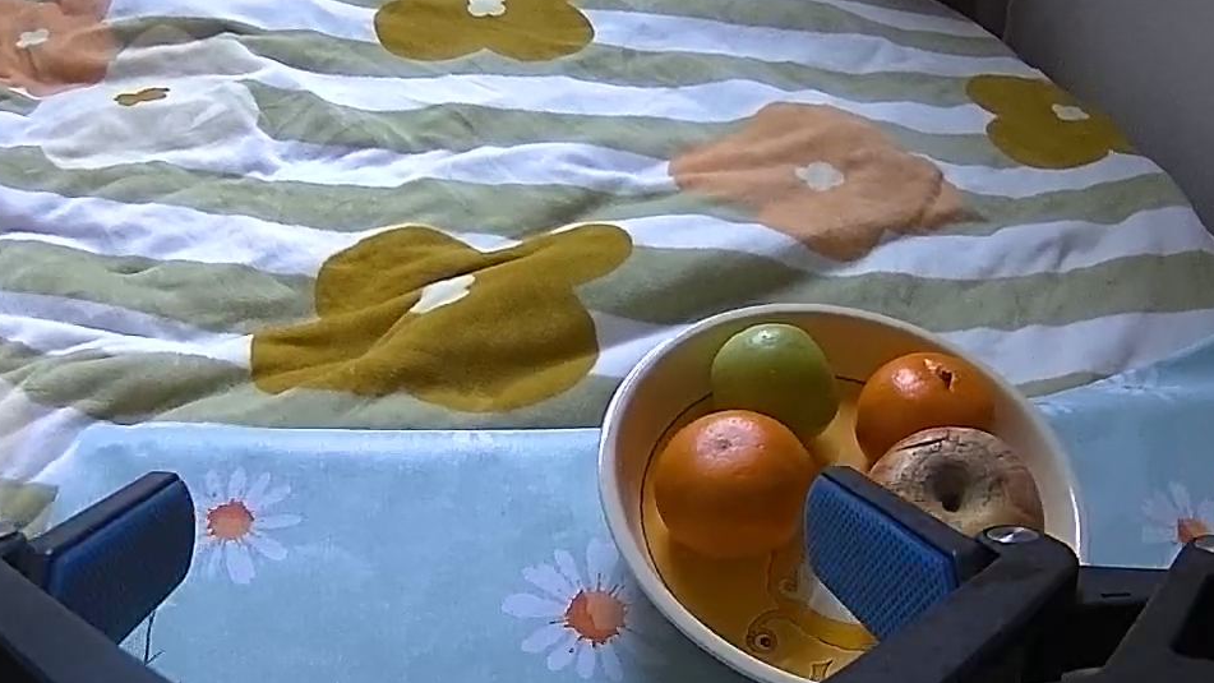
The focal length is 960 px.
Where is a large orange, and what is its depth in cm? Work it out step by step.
Pixel: (729, 481)
Endpoints: (704, 555), (753, 413)
Size in the image = √((753 − 704)² + (555 − 413)²) = 150 px
True size ≈ 5.5 cm
Distance from the camera = focal length × true size ÷ size in the image = 960 × 5.5 ÷ 150 = 35.2 cm
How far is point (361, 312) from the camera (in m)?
0.737
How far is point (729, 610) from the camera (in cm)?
32.5
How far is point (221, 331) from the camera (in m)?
0.734
